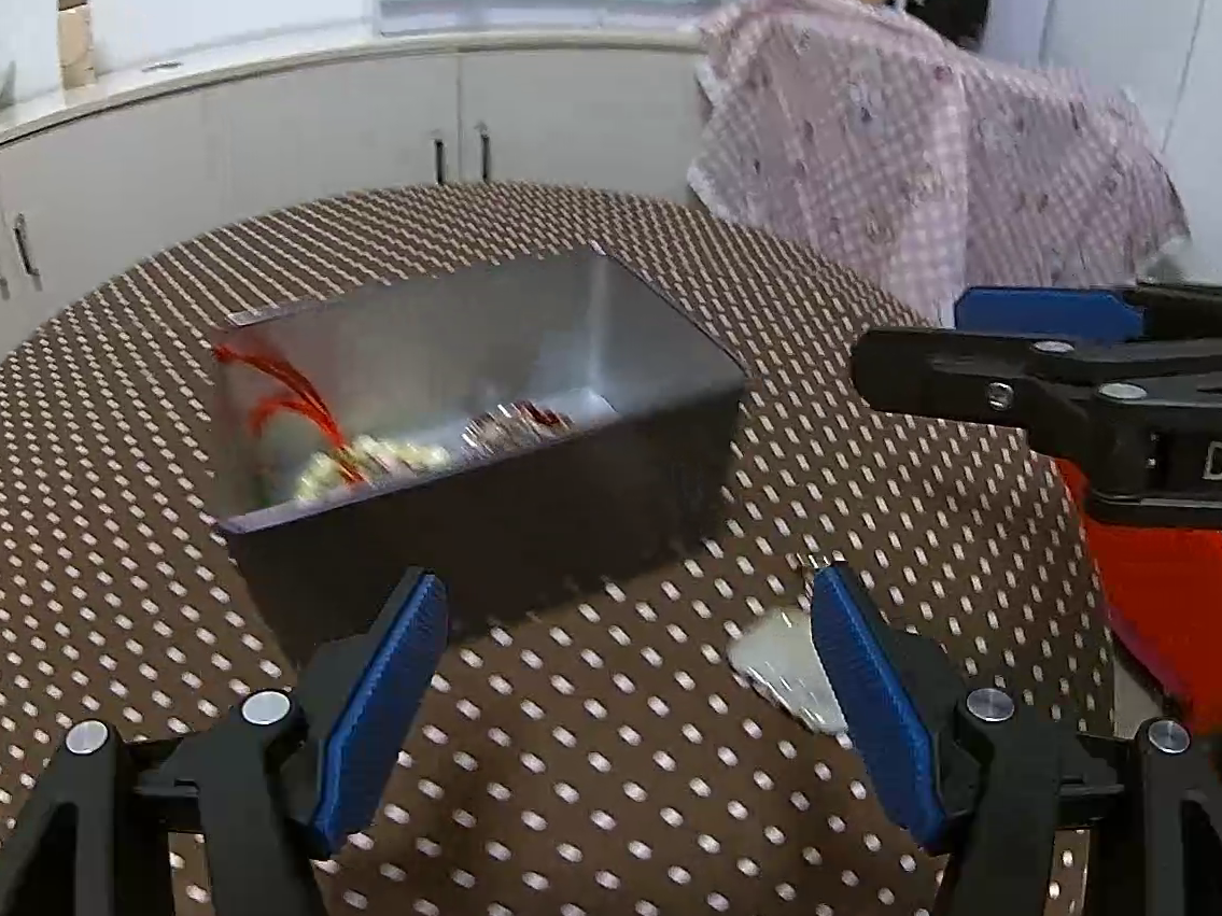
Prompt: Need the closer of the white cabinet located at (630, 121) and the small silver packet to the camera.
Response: small silver packet

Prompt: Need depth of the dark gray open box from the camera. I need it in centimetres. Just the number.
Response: 17.4

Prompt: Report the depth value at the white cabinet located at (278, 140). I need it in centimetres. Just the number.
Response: 78.7

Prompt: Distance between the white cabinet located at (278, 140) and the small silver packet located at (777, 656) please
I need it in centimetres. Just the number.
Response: 92.4

